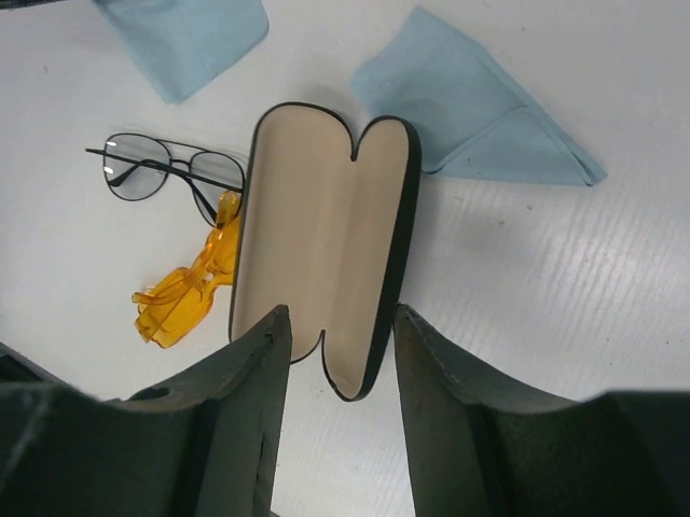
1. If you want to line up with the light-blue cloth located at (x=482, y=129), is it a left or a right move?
right
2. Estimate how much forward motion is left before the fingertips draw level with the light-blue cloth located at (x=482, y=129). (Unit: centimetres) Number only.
12.2
